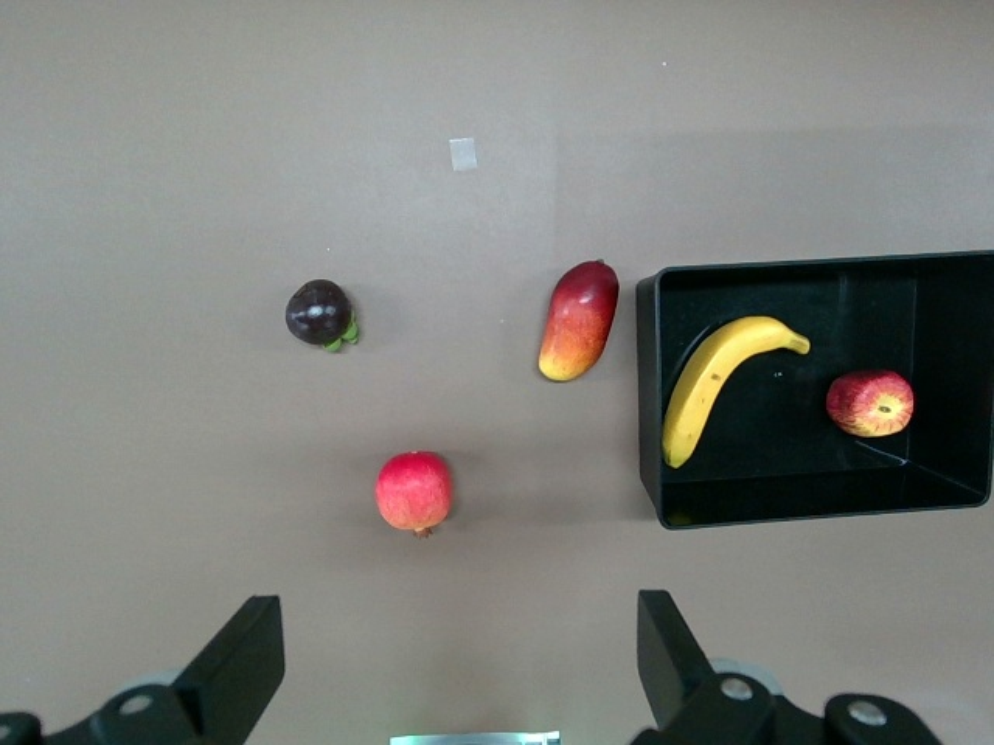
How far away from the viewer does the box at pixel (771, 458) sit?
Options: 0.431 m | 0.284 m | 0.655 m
0.655 m
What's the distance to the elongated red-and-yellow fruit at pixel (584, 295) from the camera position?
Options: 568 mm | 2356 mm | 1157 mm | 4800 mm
568 mm
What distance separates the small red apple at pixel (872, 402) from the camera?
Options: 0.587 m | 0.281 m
0.587 m
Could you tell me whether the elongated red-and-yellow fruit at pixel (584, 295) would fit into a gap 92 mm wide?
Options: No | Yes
Yes
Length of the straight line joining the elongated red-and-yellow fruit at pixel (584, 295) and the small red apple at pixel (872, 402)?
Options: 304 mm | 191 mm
304 mm
